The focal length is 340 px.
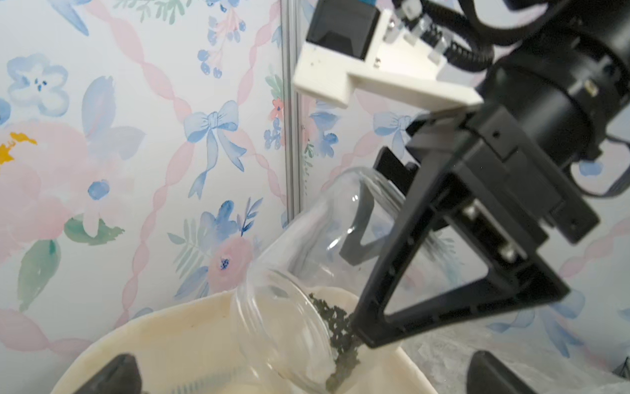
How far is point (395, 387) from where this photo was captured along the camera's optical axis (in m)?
0.265

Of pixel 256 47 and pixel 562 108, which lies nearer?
pixel 562 108

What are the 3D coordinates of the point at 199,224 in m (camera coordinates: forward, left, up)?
(0.668, 0.233, -0.051)

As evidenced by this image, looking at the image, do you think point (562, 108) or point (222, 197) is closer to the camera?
point (562, 108)

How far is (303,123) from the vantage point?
2.756 ft

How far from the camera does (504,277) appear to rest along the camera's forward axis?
0.132 metres

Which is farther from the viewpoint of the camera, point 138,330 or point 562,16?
point 138,330

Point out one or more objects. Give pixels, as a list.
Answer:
- clear jar (298, 287)

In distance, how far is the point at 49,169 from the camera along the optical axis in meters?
0.432

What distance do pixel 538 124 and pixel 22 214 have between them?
0.545m

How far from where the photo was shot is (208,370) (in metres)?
0.334

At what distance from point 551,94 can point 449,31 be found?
56 mm

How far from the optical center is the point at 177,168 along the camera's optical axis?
60.0 centimetres

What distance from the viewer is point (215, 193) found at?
2.253 feet

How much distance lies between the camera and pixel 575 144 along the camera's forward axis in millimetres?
149

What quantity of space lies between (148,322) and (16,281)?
0.277m

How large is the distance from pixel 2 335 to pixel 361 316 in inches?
20.36

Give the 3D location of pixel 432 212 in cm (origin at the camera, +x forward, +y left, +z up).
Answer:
(13.0, -4.4, -0.5)
